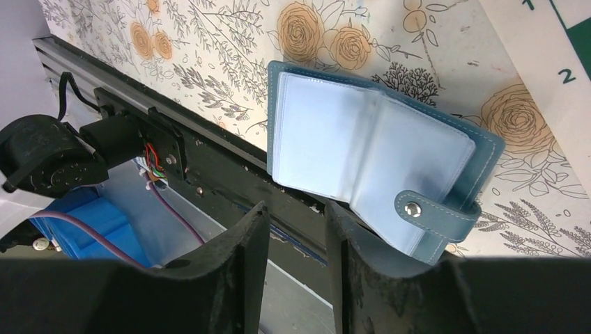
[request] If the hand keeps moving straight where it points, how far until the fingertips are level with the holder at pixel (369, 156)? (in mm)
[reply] 61 mm
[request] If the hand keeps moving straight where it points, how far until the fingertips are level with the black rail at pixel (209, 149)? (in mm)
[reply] 158 mm
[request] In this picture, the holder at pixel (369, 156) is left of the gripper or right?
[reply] Right
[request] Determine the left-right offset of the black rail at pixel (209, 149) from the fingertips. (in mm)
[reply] Left: 101 mm
